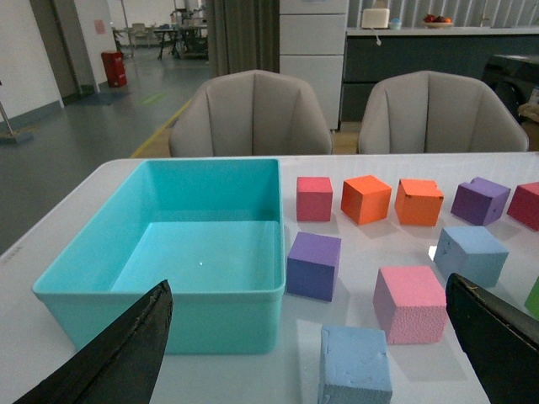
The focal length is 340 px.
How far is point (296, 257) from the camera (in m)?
0.411
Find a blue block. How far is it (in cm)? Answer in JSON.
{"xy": [354, 364], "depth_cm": 28.5}
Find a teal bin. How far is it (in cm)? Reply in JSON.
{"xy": [195, 223], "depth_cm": 59.3}
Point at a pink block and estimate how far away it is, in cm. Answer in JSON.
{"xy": [408, 300], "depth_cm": 34.5}
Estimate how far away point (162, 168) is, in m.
0.586
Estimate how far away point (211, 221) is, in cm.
59.5
